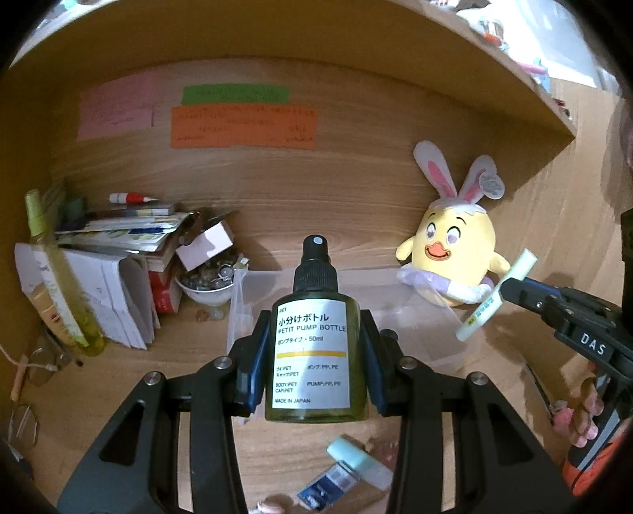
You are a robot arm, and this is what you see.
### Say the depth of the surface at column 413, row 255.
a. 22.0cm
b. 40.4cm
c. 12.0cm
b.

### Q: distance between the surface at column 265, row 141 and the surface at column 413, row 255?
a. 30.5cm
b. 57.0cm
a.

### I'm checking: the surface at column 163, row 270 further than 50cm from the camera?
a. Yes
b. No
b.

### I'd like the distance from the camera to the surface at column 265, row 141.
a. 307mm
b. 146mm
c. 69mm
a.

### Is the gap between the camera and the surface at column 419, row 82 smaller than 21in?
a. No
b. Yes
b.

